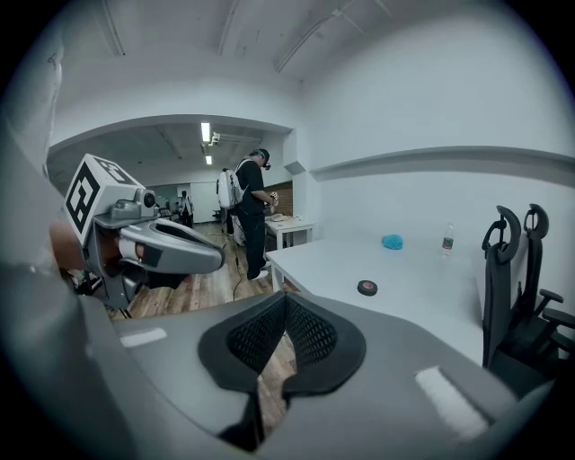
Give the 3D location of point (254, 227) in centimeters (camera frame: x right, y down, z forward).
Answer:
(-43.8, 1.2, 177.5)

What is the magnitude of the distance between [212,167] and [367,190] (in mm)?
6827

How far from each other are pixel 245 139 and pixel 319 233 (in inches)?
144.31

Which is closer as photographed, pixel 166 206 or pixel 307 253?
pixel 307 253

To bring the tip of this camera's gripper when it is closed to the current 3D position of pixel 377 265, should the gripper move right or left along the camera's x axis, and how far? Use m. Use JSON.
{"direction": "right", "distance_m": 0.483}

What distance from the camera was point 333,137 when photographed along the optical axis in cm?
148.6

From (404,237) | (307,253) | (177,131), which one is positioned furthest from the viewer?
(177,131)

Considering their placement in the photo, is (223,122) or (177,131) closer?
(223,122)

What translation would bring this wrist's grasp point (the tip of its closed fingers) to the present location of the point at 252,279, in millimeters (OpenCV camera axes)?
(-525, 741, 1810)

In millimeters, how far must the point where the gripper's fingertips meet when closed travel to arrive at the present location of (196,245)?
90

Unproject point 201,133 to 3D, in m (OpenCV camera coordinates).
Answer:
(-2.400, -2.615, 2.970)

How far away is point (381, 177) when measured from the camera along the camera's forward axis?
3.903 ft

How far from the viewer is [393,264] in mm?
609

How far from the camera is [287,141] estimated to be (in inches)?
81.68

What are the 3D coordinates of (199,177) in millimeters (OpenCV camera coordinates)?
(-4206, -2350, 5568)

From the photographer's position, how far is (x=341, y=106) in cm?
127.6

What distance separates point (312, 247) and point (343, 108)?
1.692m

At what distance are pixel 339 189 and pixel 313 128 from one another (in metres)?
1.028

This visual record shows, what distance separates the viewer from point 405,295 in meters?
0.376

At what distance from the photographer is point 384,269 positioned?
57.3 cm

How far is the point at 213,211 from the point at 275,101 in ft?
18.826

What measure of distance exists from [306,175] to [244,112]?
126.8 centimetres

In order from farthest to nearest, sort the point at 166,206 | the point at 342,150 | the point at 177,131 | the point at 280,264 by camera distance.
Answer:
the point at 166,206, the point at 177,131, the point at 342,150, the point at 280,264

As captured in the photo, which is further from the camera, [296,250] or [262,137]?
[262,137]

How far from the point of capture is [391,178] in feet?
3.597

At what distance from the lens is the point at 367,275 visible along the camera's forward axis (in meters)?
0.547

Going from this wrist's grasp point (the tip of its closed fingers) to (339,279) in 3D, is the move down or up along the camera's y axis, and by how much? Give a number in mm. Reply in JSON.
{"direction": "down", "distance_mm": 174}
